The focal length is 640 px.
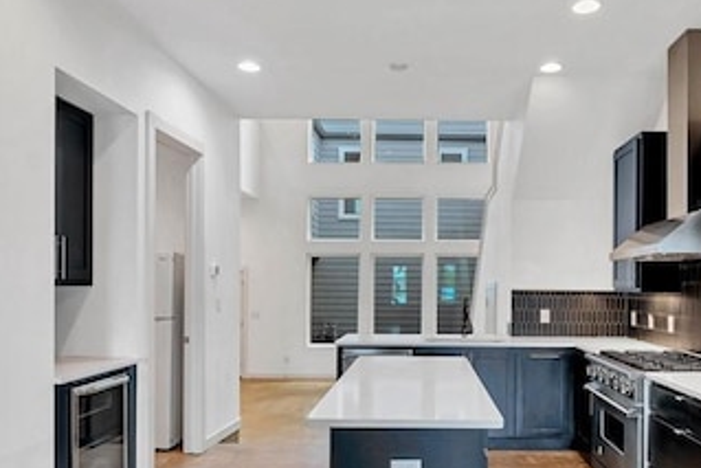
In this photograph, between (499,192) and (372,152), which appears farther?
(372,152)

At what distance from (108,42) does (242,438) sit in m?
3.44

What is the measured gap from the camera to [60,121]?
389 centimetres

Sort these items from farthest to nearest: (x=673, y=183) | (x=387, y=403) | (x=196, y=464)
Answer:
(x=196, y=464) → (x=673, y=183) → (x=387, y=403)

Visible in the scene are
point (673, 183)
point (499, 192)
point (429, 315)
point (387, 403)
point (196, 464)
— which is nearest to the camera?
point (387, 403)

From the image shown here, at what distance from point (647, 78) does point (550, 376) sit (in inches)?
96.1

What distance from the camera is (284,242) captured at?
31.4ft

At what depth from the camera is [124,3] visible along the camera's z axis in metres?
3.85

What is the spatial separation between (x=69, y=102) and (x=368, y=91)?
7.34 feet

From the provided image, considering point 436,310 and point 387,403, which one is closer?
point 387,403

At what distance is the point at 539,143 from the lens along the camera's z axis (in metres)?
5.25

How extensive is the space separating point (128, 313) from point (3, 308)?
49.8 inches

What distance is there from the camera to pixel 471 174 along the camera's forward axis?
30.3 ft

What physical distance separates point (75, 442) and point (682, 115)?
3994 millimetres

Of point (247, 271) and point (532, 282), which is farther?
point (247, 271)

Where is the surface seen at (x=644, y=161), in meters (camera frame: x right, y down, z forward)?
(2.17, -0.53, 4.56)

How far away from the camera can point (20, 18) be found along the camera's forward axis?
3121 millimetres

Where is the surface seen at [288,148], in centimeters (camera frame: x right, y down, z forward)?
(-84, -121, 960)

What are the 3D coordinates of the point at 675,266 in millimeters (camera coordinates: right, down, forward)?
(2530, 258, 4741)

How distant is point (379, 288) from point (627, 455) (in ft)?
19.8

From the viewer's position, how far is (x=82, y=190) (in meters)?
4.14

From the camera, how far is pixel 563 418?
5.04 metres

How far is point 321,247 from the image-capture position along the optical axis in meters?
9.58
